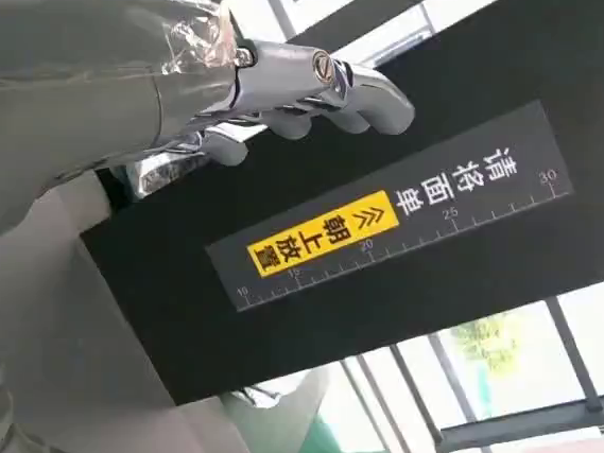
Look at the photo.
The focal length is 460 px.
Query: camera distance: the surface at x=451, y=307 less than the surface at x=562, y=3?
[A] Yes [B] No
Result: B
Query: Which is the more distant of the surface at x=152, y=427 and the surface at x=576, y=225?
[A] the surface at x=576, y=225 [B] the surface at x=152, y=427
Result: B
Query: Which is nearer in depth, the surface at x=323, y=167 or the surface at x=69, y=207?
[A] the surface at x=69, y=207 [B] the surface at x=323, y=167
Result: B
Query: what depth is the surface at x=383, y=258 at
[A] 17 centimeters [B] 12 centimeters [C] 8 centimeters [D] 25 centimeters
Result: D
